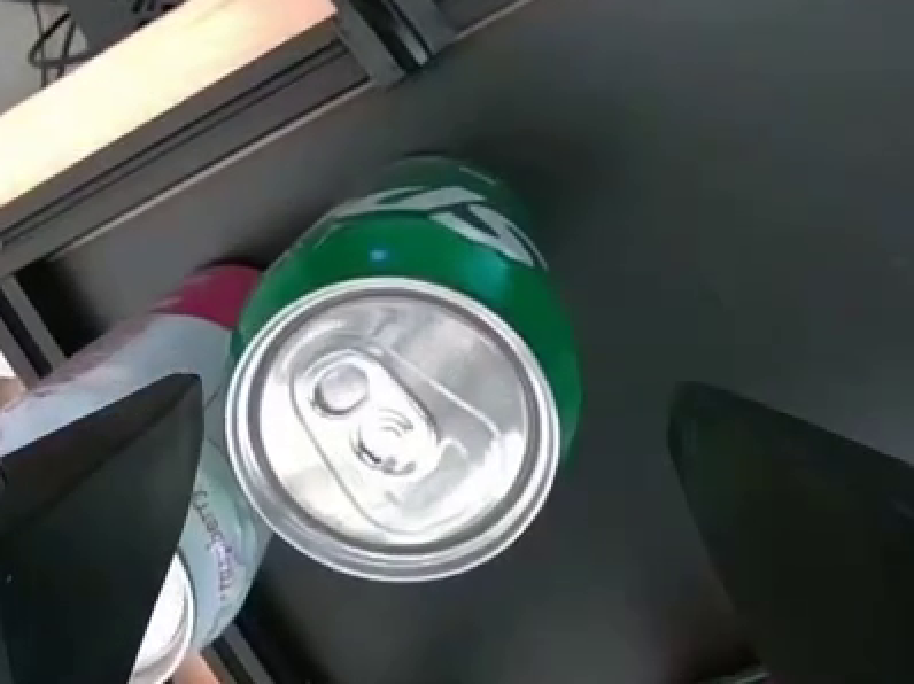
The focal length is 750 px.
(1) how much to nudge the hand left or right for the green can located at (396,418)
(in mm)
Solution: left by 7mm
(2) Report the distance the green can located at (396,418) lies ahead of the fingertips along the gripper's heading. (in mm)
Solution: 8mm
